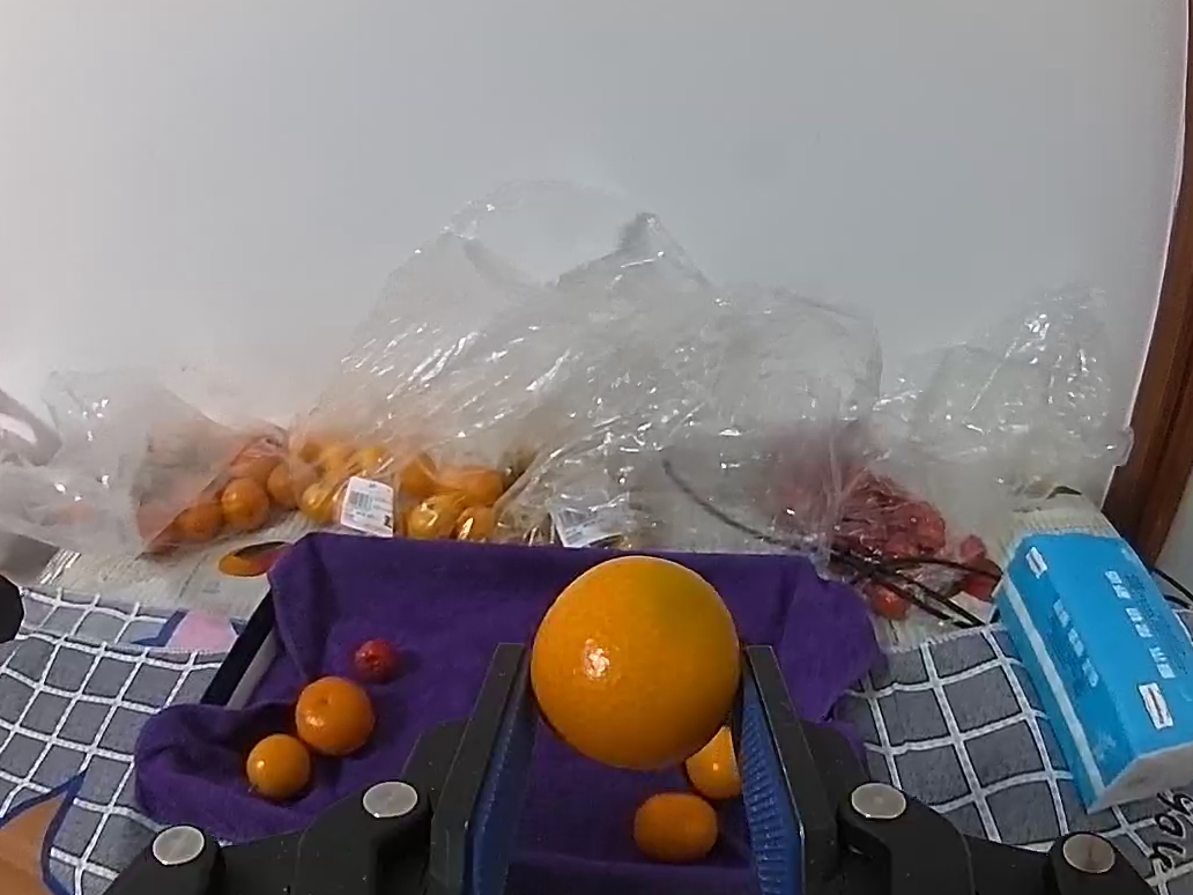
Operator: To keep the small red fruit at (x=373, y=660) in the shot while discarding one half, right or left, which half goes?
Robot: Right.
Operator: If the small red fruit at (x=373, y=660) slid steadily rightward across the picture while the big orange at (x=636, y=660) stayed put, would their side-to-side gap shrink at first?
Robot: Yes.
